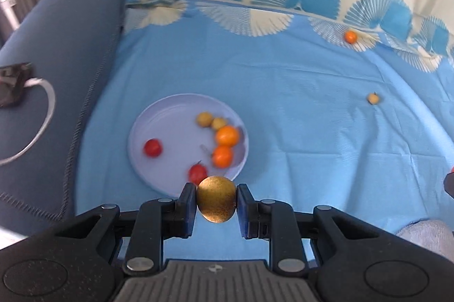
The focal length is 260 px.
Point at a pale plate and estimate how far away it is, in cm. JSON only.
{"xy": [169, 117], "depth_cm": 44.8}
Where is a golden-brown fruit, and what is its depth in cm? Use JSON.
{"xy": [216, 203], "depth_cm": 12.9}
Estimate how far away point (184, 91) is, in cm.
49.2
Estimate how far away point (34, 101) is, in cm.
28.6
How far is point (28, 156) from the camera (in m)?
0.27
